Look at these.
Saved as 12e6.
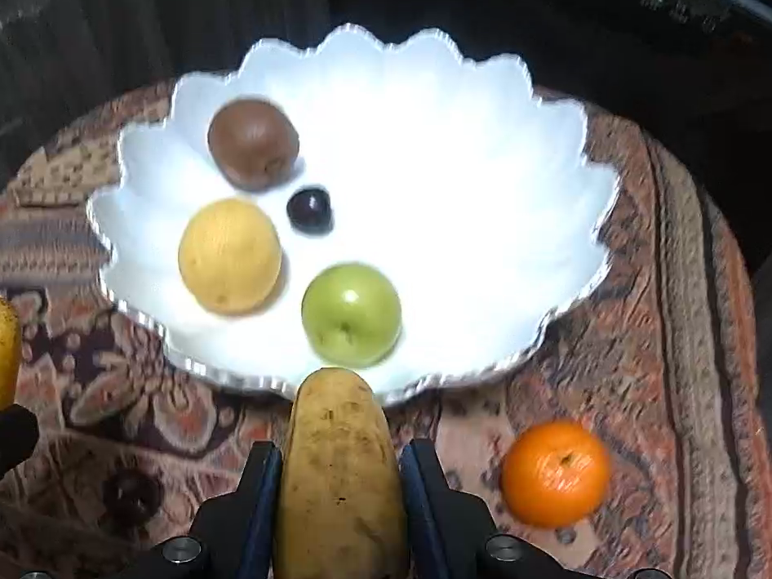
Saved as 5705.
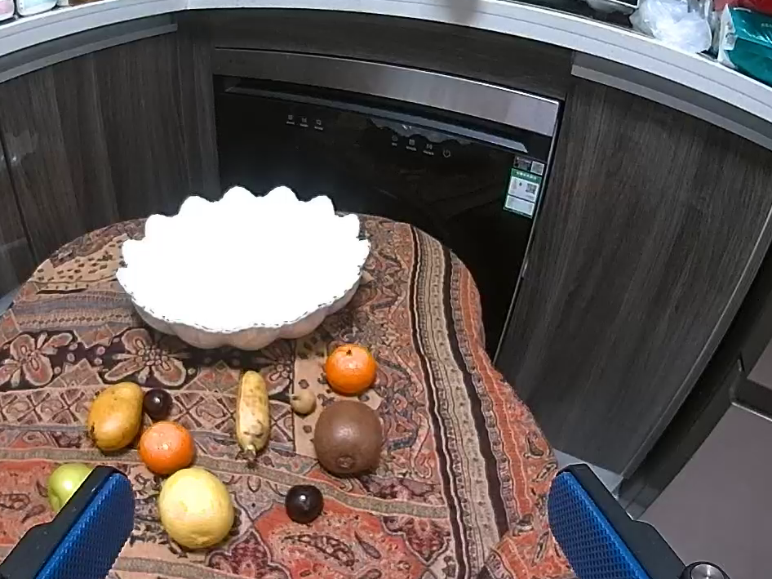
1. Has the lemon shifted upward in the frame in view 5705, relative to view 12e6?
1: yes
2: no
2
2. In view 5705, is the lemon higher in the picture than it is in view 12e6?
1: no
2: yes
1
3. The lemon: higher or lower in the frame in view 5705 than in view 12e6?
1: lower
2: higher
1
